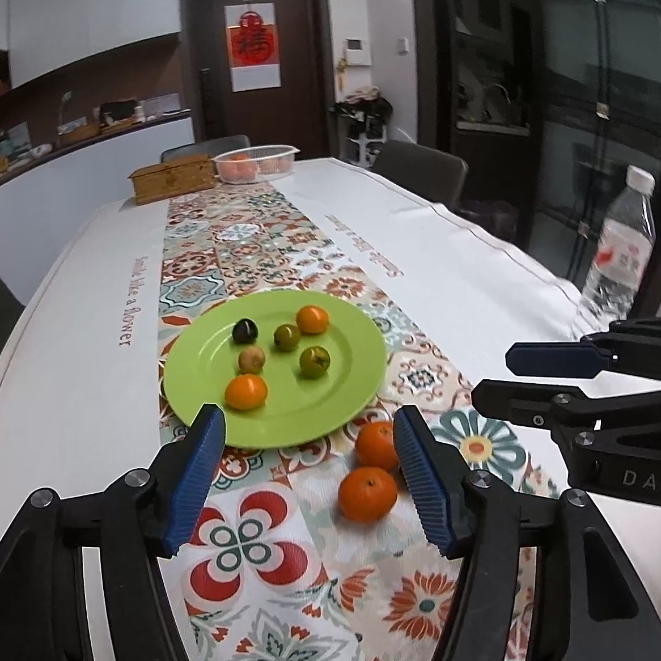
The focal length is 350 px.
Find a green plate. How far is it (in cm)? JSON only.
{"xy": [301, 409], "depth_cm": 29.5}
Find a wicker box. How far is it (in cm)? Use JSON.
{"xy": [182, 176], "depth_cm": 91.6}
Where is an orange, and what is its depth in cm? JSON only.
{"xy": [368, 493], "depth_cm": 20.3}
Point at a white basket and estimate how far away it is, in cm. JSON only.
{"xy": [267, 163], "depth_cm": 93.2}
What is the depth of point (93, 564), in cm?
17.9
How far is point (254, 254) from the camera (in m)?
0.558
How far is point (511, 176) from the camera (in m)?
2.114
